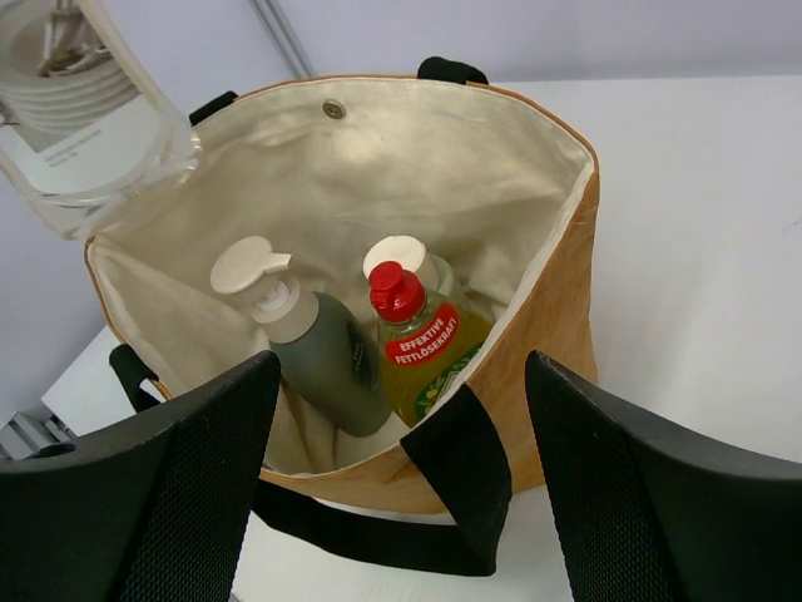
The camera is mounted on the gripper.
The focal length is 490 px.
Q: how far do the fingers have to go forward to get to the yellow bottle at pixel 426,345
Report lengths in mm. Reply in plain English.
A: Only counting the approach direction, the yellow bottle at pixel 426,345 is forward of the fingertip plane by 74 millimeters.
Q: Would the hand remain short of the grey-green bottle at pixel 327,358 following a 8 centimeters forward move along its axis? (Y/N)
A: Y
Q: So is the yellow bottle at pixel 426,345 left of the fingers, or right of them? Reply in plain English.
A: Relative to the gripper, the yellow bottle at pixel 426,345 is on the right.
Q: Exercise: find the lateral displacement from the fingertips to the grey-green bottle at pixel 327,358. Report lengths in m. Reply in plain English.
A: The arm's lateral step to align the jaws with the grey-green bottle at pixel 327,358 is 0.057 meters to the left.
